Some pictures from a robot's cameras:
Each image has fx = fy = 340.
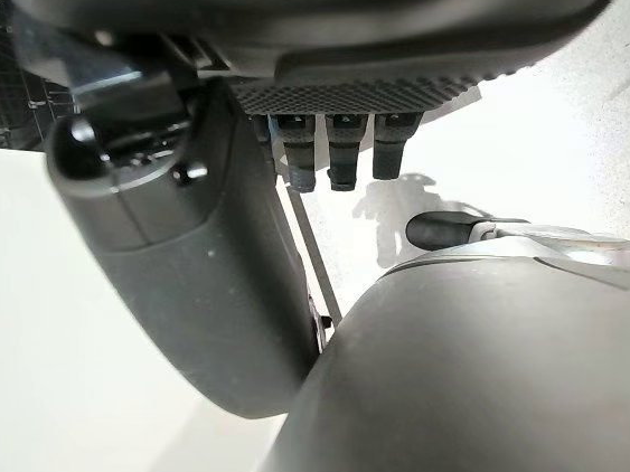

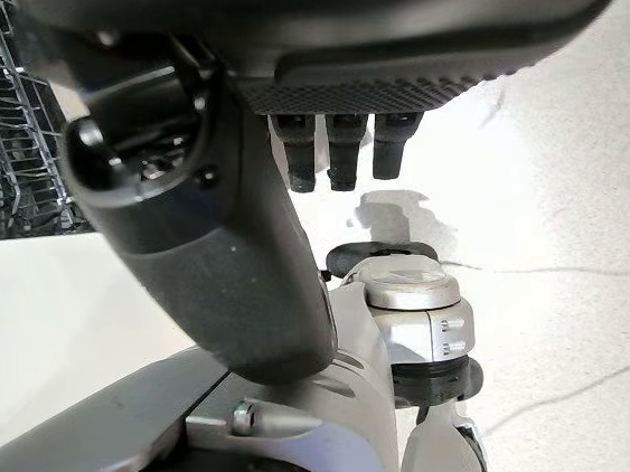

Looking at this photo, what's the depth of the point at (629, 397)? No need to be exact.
546 millimetres

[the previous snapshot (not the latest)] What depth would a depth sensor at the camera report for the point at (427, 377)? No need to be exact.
59 millimetres

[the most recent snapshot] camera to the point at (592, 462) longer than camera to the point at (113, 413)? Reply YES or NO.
YES

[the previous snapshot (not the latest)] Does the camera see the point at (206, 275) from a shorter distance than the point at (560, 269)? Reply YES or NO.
YES

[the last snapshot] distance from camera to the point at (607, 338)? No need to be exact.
547 millimetres

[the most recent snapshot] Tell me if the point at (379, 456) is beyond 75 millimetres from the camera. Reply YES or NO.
YES

